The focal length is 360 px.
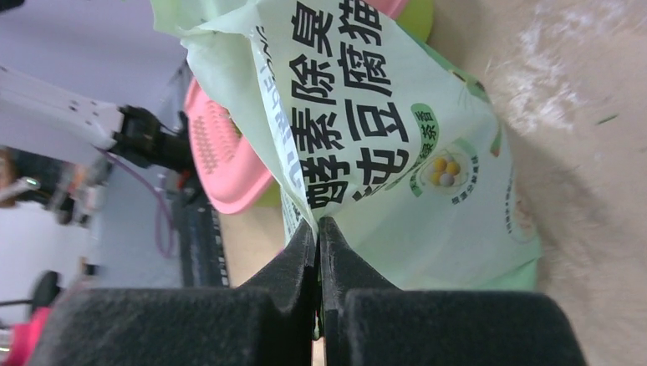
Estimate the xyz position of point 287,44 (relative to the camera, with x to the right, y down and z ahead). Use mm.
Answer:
(-14, -55, 146)

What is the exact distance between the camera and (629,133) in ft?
0.809

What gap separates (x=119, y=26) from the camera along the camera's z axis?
767 mm

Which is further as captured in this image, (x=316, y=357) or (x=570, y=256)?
(x=570, y=256)

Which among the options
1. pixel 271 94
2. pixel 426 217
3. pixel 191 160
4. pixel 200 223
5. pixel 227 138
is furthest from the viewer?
pixel 191 160

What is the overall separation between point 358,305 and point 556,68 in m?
0.330

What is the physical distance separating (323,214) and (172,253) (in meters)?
0.579

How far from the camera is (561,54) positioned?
0.289m

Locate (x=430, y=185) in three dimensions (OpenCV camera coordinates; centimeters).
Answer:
(5.5, 0.1, 18.8)

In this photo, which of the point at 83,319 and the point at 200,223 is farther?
the point at 200,223

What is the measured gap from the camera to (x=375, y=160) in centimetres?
14.4

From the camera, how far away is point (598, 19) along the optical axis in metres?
0.278

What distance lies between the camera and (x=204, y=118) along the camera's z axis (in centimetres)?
49.9

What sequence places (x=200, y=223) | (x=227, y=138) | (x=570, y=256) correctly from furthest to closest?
(x=200, y=223) > (x=227, y=138) > (x=570, y=256)

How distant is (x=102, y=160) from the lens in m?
1.037

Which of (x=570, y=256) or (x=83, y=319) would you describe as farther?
(x=570, y=256)

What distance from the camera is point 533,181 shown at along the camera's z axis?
27.9 cm

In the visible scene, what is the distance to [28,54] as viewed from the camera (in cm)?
75.5

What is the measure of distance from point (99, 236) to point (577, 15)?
106.2 cm

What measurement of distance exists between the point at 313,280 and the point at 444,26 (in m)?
0.367

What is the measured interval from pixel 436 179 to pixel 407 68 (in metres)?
0.058

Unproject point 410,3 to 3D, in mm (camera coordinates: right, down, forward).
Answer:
(80, -165, 333)

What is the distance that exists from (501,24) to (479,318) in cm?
37.0
